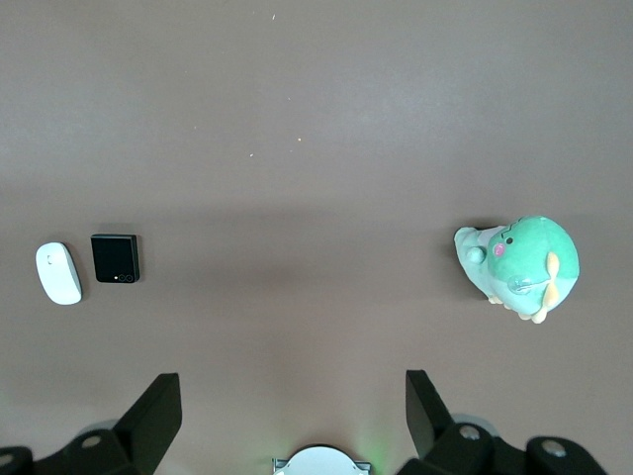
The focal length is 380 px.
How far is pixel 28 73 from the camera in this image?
23.66 inches

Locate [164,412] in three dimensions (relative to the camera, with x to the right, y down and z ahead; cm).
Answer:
(-5.4, 6.1, 13.4)

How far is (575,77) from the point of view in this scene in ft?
1.824

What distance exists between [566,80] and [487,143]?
14.0 centimetres

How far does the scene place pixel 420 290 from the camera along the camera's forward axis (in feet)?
2.108

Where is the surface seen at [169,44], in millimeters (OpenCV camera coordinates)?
(-228, -297, 579)

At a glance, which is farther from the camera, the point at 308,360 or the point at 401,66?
the point at 308,360

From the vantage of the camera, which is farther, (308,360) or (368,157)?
(308,360)

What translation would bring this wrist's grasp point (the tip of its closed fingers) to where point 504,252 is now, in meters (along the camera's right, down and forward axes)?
(0.241, -0.043, 0.307)

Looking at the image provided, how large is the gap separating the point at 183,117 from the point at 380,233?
1.194 ft

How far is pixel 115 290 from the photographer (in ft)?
2.217

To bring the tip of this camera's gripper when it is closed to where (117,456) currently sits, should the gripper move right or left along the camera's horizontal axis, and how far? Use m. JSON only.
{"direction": "left", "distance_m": 0.040}

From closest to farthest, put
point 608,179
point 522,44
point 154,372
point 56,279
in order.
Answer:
point 522,44, point 608,179, point 56,279, point 154,372

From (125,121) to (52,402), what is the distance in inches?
22.11

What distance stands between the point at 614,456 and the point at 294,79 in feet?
2.839

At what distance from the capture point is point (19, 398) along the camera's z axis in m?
0.739

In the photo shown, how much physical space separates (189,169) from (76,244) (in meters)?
0.248

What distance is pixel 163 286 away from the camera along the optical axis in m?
0.668

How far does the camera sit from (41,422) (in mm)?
749

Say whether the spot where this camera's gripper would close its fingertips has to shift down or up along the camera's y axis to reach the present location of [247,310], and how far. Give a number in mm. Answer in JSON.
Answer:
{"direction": "down", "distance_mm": 64}

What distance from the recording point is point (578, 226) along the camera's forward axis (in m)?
0.604

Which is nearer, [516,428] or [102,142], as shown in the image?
[102,142]

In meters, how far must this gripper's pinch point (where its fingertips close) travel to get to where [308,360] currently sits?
0.543

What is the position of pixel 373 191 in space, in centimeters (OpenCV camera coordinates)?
(8.7, -7.6, 61.1)

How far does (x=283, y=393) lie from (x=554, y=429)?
496 mm

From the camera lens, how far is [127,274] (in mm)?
649

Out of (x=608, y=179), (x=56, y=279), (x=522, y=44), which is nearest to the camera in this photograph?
(x=522, y=44)
